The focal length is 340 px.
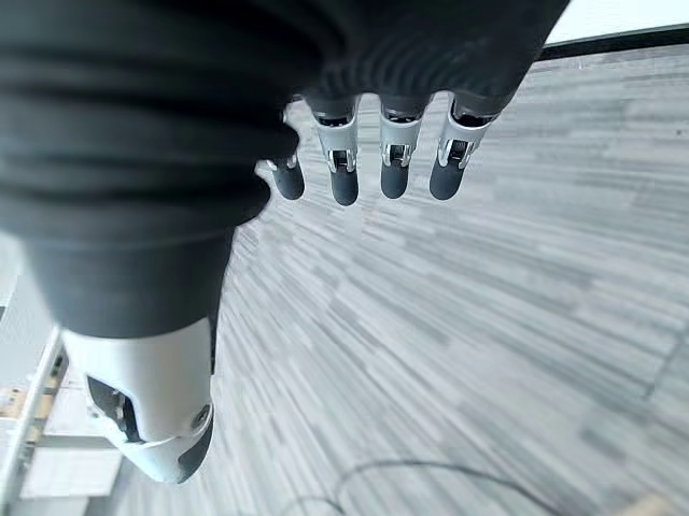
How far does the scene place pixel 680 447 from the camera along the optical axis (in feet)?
1.653

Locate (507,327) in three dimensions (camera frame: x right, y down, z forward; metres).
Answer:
(0.401, 0.119, 0.759)

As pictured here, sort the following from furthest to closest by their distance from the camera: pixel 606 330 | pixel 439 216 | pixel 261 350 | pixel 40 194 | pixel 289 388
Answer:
pixel 261 350 → pixel 289 388 → pixel 439 216 → pixel 606 330 → pixel 40 194

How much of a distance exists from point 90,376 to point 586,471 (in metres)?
0.779

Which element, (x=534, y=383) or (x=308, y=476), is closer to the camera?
(x=534, y=383)

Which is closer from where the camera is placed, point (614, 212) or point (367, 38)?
point (367, 38)

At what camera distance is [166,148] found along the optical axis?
0.046 metres

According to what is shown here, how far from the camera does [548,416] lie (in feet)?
2.125

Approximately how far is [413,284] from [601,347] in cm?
45.5

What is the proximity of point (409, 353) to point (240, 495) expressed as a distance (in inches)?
36.31

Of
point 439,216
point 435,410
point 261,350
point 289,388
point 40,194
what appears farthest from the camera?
point 261,350

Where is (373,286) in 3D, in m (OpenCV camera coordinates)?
(0.150, 0.042, 1.116)

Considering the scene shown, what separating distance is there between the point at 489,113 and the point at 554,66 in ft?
3.543

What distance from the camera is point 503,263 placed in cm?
81.5

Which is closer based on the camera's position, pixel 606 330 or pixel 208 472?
pixel 606 330

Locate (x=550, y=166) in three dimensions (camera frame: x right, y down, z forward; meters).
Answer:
(0.534, -0.258, 0.817)

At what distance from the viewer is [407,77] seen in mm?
75

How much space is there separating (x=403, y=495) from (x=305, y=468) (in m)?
0.384

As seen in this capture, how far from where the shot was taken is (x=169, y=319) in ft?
0.216

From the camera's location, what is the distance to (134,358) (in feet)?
0.226

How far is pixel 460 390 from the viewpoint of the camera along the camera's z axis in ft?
2.594

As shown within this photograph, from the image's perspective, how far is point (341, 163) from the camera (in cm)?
15.4

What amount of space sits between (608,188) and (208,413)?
2.956 feet
